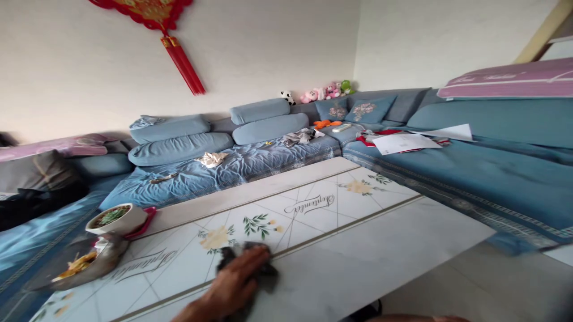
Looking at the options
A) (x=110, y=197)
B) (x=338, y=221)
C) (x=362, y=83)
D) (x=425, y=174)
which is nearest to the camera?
(x=338, y=221)

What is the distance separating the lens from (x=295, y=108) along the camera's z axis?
161.2 cm

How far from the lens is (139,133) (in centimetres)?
128.7

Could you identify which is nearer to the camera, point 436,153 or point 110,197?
point 436,153

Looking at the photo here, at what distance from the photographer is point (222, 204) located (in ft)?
2.059

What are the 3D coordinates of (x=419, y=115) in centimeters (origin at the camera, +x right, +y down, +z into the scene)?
(115.7, -49.1, 115.3)

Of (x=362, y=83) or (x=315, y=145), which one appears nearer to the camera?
(x=315, y=145)

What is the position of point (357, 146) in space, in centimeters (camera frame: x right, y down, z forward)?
(61.0, -14.2, 109.1)

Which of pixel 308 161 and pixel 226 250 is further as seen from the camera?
pixel 308 161

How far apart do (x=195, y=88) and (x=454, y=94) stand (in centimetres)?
202.4

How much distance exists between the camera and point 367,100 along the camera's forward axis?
59.80 inches

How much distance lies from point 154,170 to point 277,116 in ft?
4.554

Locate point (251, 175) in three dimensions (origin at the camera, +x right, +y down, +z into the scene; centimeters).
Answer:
(-21.6, 16.2, 107.8)

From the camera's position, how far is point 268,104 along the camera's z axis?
141.2 cm

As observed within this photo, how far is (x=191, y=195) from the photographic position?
102.9 cm

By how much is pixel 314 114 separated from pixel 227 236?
170.8cm

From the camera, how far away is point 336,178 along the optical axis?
0.669 meters

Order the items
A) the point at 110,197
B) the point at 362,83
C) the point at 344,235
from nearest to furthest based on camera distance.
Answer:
the point at 344,235, the point at 110,197, the point at 362,83

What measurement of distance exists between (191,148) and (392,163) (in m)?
1.656

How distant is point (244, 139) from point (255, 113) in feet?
1.204

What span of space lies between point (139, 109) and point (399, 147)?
86.99 inches

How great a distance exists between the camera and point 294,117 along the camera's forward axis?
153.9 centimetres

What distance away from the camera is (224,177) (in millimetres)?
1023
